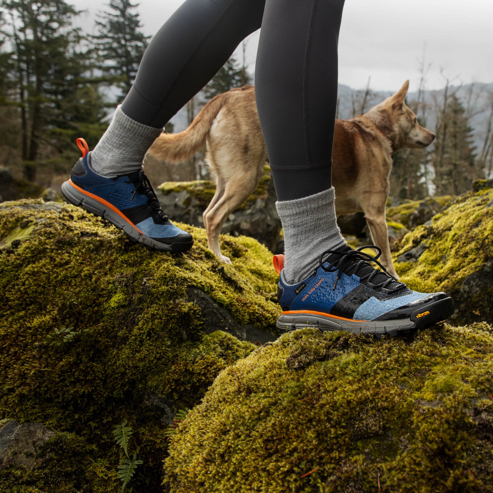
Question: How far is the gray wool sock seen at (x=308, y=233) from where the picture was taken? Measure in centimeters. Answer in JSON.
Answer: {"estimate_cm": 69.0}

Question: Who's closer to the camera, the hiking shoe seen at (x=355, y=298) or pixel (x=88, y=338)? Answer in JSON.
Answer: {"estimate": "hiking shoe seen at (x=355, y=298)"}

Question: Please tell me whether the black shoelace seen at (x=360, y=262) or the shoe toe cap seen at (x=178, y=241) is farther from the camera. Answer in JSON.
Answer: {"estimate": "shoe toe cap"}

